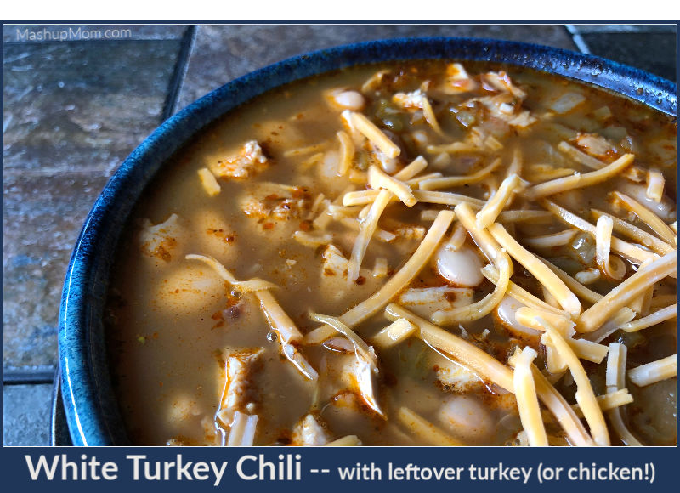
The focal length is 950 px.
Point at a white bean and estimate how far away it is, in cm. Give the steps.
Location: (467, 417)
Opposite edges: (444, 405), (492, 433)
Span in pixels = √((492 − 444)² + (433 − 405)²) = 56 px
Physical span ≈ 1.1 cm
Depth = focal length × physical span / span in pixels = 950 × 1.1 / 56 = 18.7 cm
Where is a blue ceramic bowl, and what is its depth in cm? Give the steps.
Location: (182, 127)
Opposite edges: (63, 305), (603, 59)
Span in pixels = √((603 − 63)² + (305 − 59)²) = 593 px
Physical span ≈ 13.1 cm
Depth = focal length × physical span / span in pixels = 950 × 13.1 / 593 = 21.0 cm
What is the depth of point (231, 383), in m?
0.180
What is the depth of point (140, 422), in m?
0.177
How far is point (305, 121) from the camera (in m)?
0.237
